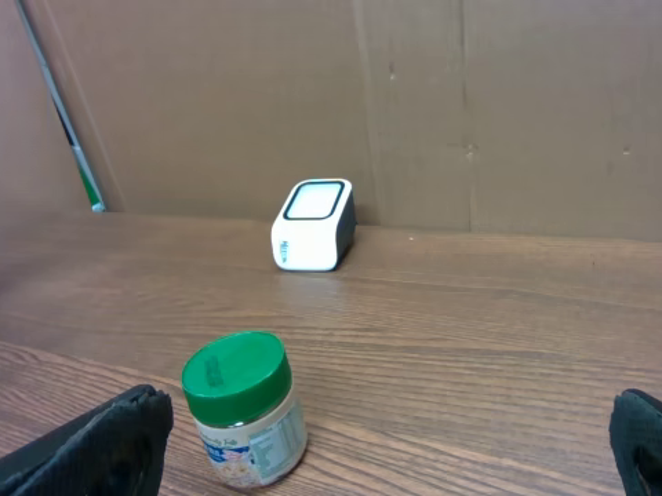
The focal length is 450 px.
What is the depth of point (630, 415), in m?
0.09
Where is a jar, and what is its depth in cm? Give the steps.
Location: (239, 386)
Edge pixels: (197, 427), (295, 394)
Size in the image = √((295 - 197)² + (427 - 394)²) = 103 px
Physical size ≈ 6.0 cm
Distance = focal length × physical size / size in the image = 450 × 6.0 / 103 = 26.2 cm
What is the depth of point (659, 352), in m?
0.38
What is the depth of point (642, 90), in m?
0.50
